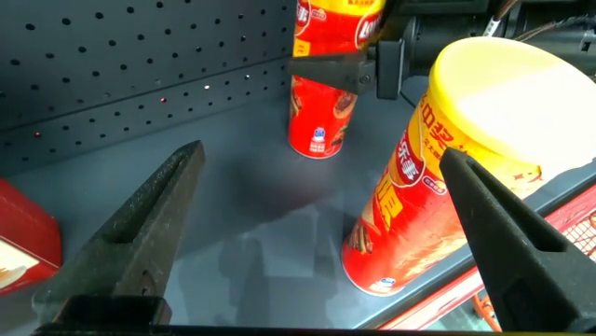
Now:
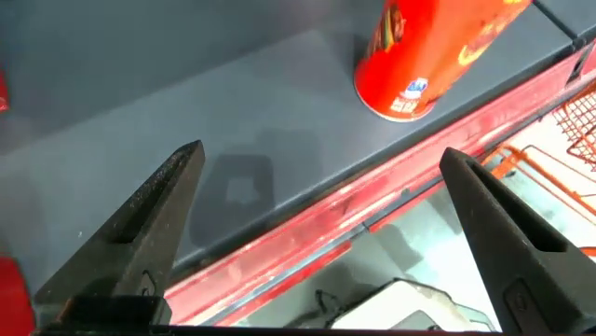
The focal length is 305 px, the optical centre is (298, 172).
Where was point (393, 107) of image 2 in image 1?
[372, 288]
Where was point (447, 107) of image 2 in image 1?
[420, 283]
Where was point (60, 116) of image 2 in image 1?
hidden
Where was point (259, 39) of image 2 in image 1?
[267, 213]
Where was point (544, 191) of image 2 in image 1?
hidden
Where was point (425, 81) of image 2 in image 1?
[392, 279]
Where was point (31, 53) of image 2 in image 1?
[88, 219]
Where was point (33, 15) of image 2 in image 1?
[97, 186]
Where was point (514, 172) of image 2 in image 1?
hidden
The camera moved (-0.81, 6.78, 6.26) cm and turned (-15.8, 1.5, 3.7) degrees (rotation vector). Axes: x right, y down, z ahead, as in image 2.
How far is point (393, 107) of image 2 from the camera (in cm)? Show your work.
Same point in image 1: (372, 288)
Lens distortion: small
Corrected for the turn = (372, 288) rotated by (15.8, -1.5, -3.7) degrees = (364, 194)
Shift in y = 194 - 107 = 87 px
Pixels from centre = 194 - 172 = 22 px
Depth = (focal length * move down - pixels from centre * move ahead) / shift = (305 * 6.78 - 22 * 6.26) / 87 = (2067.9 - 137.72) / 87 = 1930.18 / 87 = 22.2 cm
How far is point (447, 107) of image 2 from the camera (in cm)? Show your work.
Same point in image 1: (420, 283)
Lens distortion: small
Corrected for the turn = (420, 283) rotated by (15.8, -1.5, -3.7) degrees = (408, 187)
Shift in y = 187 - 107 = 80 px
Pixels from centre = 187 - 172 = 15 px
Depth = (focal length * move down - pixels from centre * move ahead) / shift = (305 * 6.78 - 15 * 6.26) / 80 = (2067.9 - 93.9) / 80 = 1974 / 80 = 24.7 cm
